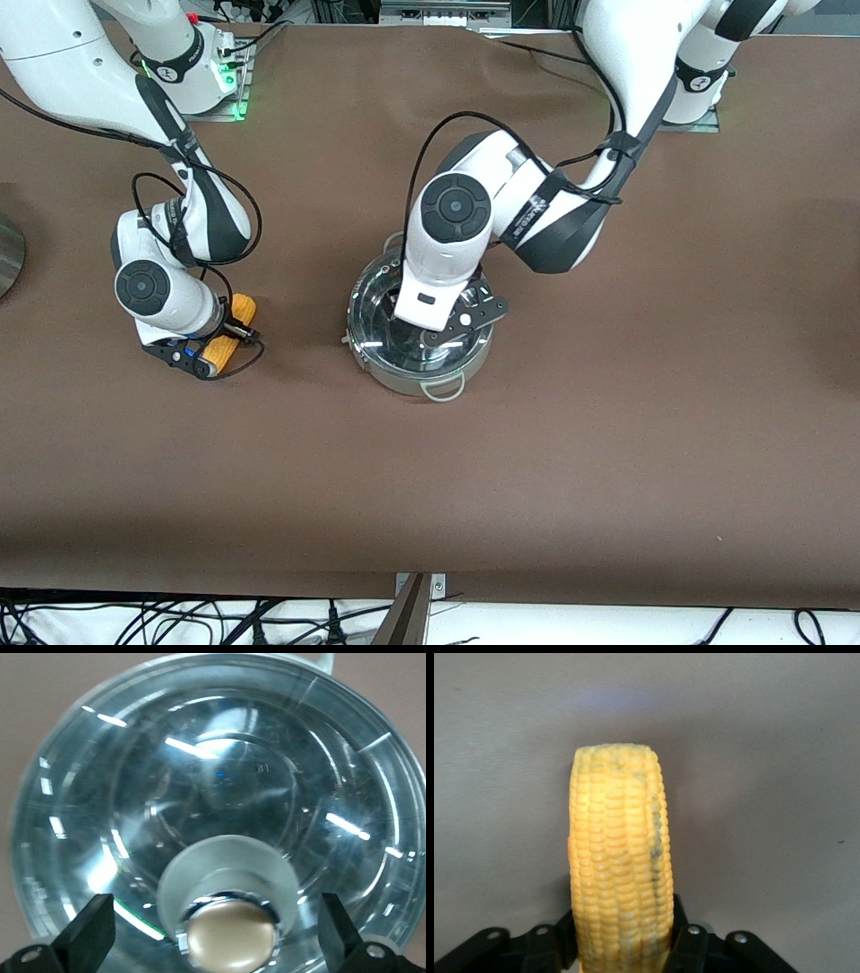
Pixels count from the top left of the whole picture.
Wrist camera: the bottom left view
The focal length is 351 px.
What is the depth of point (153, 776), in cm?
23.3
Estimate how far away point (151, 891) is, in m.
0.225
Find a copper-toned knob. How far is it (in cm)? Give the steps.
Position in the image: (228, 940)
Opposite edges: (187, 930), (274, 945)
Apparent size = sqrt((274 - 187)**2 + (945 - 930)**2) = 88 px
Physical size ~ 3.7 cm
Distance from the camera = focal length * physical size / apparent size = 351 * 3.7 / 88 = 14.8 cm
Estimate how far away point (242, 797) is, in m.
0.252
